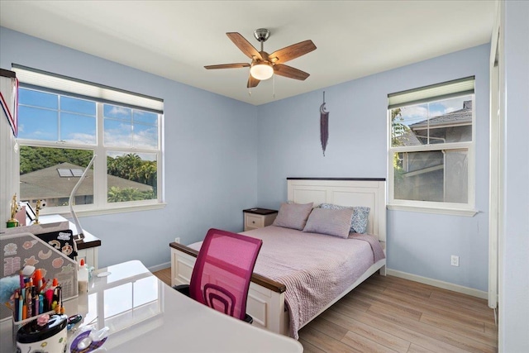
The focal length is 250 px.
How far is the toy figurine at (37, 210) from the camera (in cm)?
166.9
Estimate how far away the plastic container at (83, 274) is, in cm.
119.1
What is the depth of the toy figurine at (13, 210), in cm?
138.2
